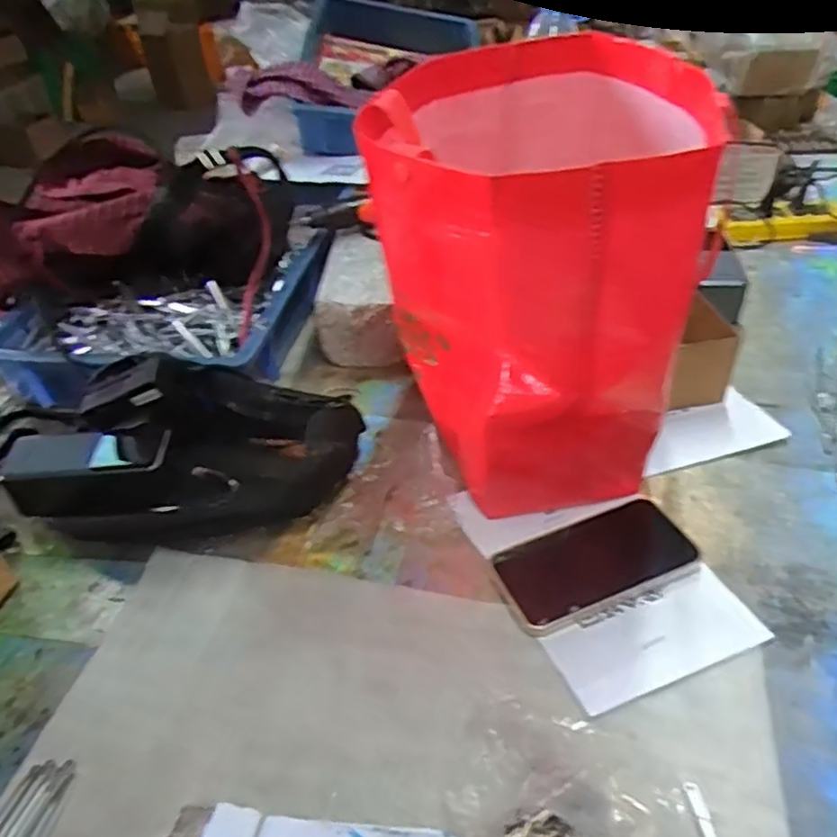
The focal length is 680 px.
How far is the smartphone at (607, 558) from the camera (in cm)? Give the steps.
Edge pixels: (505, 600), (681, 530)
Real size parallel to the image plane ≈ 14.3 cm
Size in pixels = √((681 - 505)² + (600 - 530)²) = 189 px
Distance = focal length × real size / size in pixels = 680 × 14.3 / 189 = 51.4 cm
